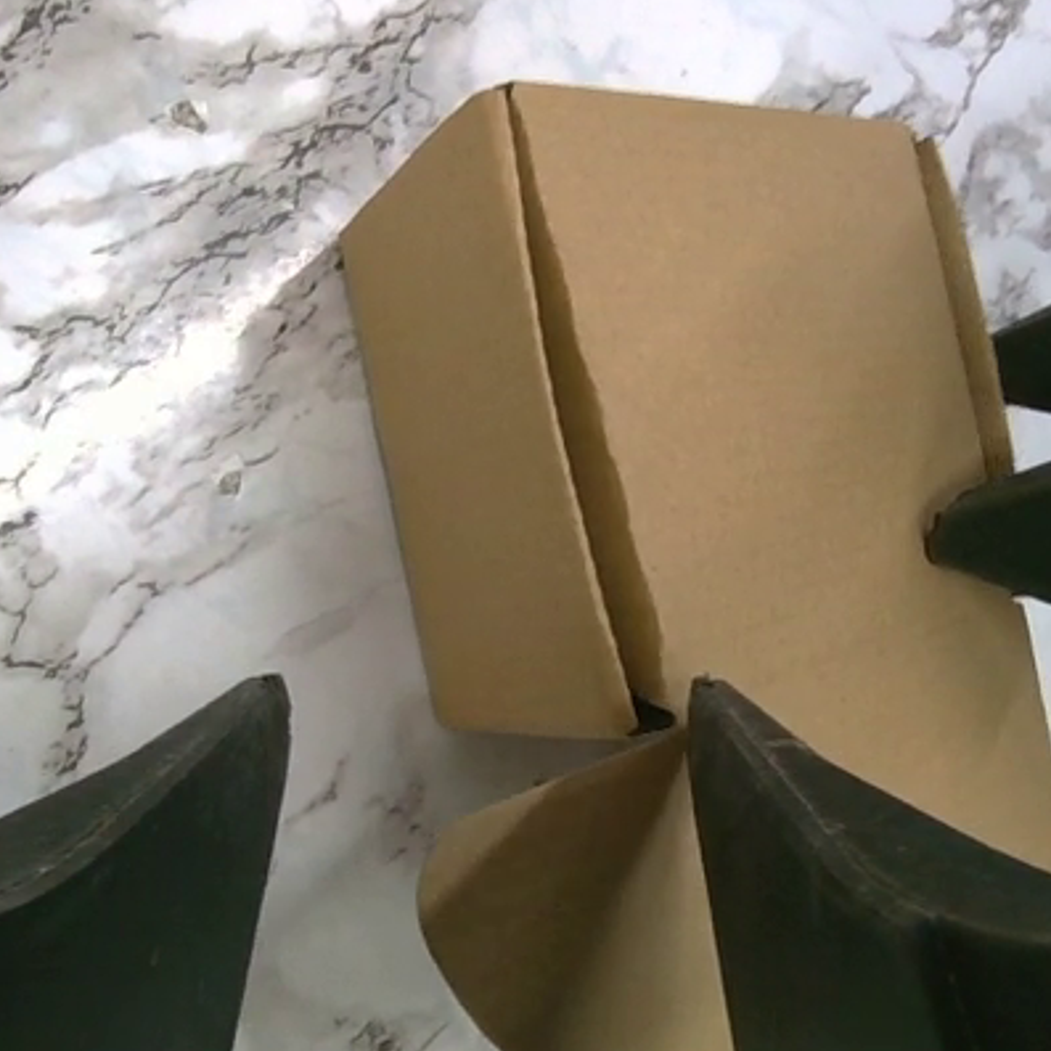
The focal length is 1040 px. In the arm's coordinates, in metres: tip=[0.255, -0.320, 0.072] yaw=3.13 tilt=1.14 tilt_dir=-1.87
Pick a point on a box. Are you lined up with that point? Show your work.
Box: pixel (676, 350)
Going straight down, the gripper lands at: (336, 719)
Error right in the picture ≈ 0.030 m
Error up in the picture ≈ 0.057 m
Picture right, in the arm's axes = (cos(yaw), sin(yaw)) = (cos(3.13), sin(3.13)) = (-1.000, 0.012)
Picture up, in the arm's axes = (-sin(yaw), cos(yaw)) = (-0.012, -1.000)
Move = error right × picture right + error up × picture up = 0.030 × (-1.000, 0.012) + 0.057 × (-0.012, -1.000) = (-0.031, -0.057) m
Target = tip + move = (0.255, -0.320) + (-0.031, -0.057) = (0.224, -0.377) m
Length of the move = √((-0.031)² + (-0.057)²) = 0.065 m
Lined up (within 0.02 m)? 0.065 ≥ 0.02, so no
